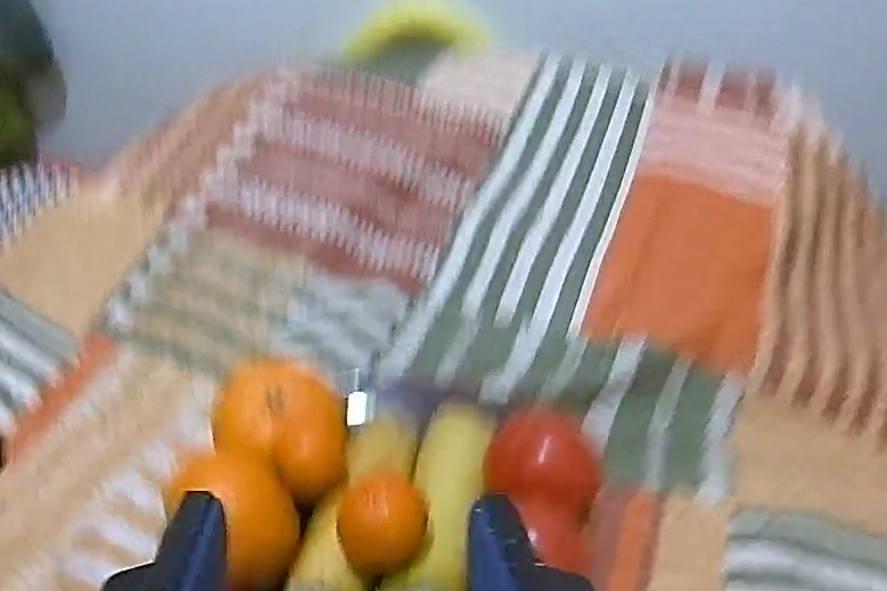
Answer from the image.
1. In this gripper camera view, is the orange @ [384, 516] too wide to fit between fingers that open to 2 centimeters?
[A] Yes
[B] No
A
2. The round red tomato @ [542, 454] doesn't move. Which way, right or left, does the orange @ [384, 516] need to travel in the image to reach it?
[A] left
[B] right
B
